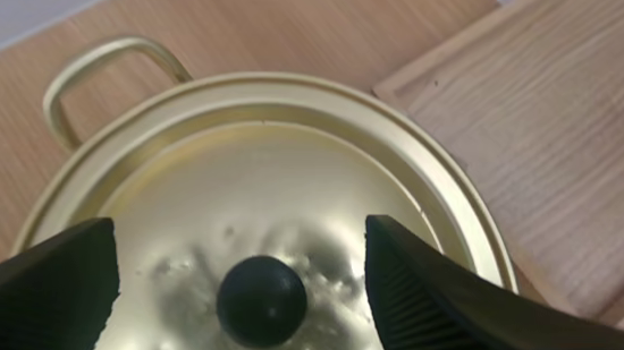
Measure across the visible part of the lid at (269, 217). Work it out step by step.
Actual span ≈ 16.3 cm
Edges: (28, 217), (490, 217)
Span in the image = 490 − 28 = 462 px
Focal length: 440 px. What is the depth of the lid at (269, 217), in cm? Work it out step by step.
Distance = focal length × actual span / span in the image = 440 × 16.3 / 462 = 15.5 cm
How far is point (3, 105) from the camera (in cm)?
24.5
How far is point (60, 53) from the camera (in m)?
0.260
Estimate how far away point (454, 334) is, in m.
0.066
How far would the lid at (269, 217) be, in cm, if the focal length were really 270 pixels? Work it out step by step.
Distance = focal length × actual span / span in the image = 270 × 16.3 / 462 = 9.5 cm
